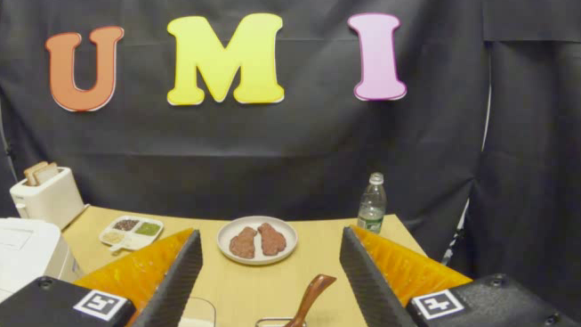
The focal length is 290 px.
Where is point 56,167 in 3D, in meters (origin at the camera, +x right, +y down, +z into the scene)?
(-0.707, 0.047, 0.658)

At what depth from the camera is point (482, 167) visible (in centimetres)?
89.4

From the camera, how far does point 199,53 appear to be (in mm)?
779

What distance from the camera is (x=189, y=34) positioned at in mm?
756

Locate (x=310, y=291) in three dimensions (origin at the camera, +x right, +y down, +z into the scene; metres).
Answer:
(0.031, 0.214, 0.378)

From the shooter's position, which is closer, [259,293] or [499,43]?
[259,293]

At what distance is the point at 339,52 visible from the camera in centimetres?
80.5

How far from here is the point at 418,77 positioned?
839 mm

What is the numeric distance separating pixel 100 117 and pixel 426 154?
1.110 metres

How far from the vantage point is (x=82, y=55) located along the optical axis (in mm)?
698

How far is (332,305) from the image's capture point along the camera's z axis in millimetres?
501

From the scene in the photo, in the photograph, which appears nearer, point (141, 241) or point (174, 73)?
point (141, 241)

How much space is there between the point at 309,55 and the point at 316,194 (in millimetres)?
499

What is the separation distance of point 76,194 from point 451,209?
1328 mm

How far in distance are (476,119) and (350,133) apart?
49.4cm

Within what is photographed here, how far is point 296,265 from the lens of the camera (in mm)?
634

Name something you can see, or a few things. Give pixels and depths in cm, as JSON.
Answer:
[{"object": "table", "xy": [267, 294], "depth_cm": 53.6}]

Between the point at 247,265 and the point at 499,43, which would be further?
the point at 499,43
